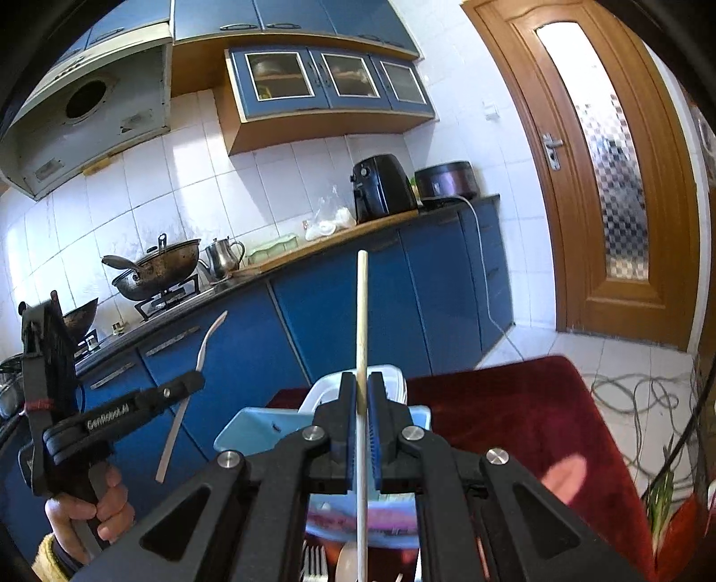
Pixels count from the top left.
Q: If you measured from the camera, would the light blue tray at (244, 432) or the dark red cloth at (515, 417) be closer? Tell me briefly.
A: The light blue tray is closest.
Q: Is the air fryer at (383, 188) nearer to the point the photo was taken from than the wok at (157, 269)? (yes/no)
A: No.
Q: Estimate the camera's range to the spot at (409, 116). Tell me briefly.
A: I'd say 1168 millimetres.
